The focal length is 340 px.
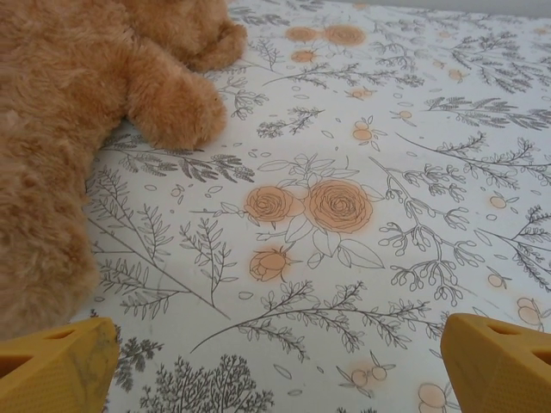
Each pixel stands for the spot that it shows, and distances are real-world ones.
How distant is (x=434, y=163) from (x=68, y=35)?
23.3 centimetres

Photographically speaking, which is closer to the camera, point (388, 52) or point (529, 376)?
point (529, 376)

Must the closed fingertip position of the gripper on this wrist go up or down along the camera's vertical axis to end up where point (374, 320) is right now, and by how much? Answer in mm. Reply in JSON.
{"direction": "down", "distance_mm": 20}

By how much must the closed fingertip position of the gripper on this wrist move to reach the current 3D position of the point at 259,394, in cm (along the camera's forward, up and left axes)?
(4.9, -4.5, 0.7)

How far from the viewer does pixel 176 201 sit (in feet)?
0.665

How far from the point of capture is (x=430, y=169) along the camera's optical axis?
219mm

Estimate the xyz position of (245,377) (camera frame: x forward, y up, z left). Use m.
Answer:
(0.147, -0.074, 0.011)

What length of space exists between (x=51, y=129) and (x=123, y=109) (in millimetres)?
62

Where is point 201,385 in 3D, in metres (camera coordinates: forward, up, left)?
(0.145, -0.077, 0.030)

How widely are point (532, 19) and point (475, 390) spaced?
41.1 cm

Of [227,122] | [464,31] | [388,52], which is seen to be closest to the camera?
[227,122]

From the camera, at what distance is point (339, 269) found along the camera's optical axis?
177 mm

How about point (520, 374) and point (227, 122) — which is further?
point (227, 122)

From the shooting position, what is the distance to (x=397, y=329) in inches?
6.27

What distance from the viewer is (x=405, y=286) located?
172 mm

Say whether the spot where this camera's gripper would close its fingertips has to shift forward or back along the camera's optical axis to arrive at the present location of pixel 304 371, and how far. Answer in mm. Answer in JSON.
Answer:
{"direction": "forward", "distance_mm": 55}

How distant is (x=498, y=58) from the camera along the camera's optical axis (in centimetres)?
29.7

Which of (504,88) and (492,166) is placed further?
(504,88)

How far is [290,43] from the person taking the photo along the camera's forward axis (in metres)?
0.310

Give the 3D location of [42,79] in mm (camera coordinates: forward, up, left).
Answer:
(170, 64, 116)

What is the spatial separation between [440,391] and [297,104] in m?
0.201

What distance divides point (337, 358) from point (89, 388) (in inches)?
4.10

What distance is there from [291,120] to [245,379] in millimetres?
172

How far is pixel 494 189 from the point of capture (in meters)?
0.209

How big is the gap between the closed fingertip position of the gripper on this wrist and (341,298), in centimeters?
8.2

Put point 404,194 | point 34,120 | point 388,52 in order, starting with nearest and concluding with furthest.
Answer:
point 34,120, point 404,194, point 388,52

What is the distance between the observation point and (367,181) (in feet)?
0.698
